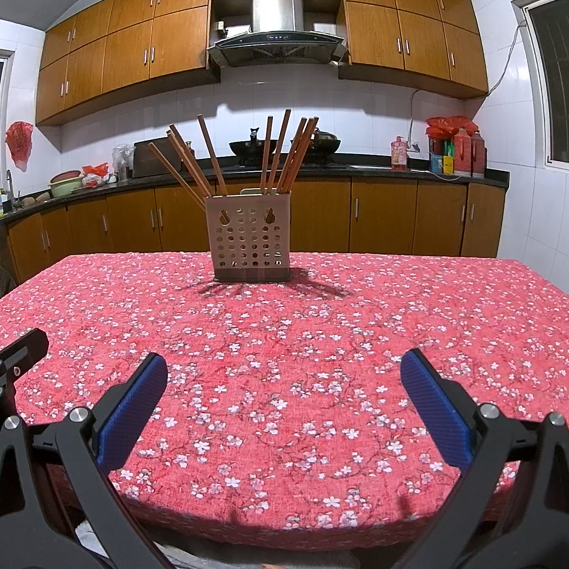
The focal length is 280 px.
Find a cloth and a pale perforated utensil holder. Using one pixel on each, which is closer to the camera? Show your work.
Cloth: at (286, 434), depth: about 17.6 cm
Pale perforated utensil holder: at (251, 247), depth: about 44.6 cm
Depths: 17.6 < 44.6
Closer: cloth
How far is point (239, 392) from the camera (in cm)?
21.7
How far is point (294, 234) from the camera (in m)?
1.63
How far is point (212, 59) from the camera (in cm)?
146.6
